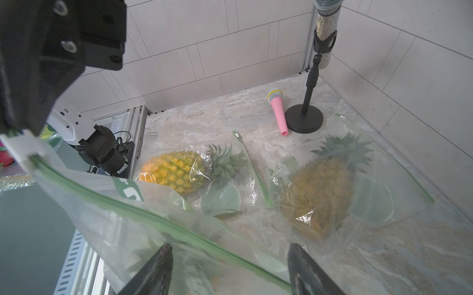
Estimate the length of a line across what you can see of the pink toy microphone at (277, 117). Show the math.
Physical size ≈ 15.6 cm
Edge pixels: (273, 88), (280, 133)
Size in the image = sqrt((280 - 273)^2 + (133 - 88)^2) = 46 px
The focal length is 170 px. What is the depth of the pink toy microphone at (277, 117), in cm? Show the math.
Depth = focal length * physical size / size in the image = 170 * 15.6 / 46 = 57.7 cm
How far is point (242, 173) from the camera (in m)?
0.461
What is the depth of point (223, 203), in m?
0.420
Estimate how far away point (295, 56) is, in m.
0.717
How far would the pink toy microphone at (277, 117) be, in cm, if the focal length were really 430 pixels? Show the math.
Depth = focal length * physical size / size in the image = 430 * 15.6 / 46 = 145.8 cm
